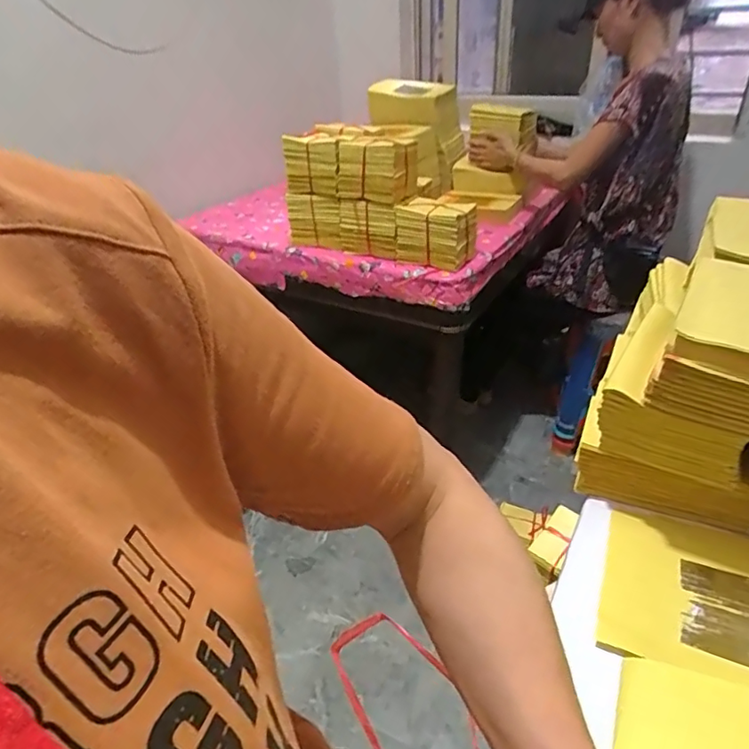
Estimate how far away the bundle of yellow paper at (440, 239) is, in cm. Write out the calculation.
Opposite edges: (395, 234), (476, 234)
Real span ~ 19.6 cm
Apparent span = 476 - 395 = 81 px
Focal length ~ 540 px
Depth = focal length * real span / apparent span = 540 * 19.6 / 81 = 130.7 cm
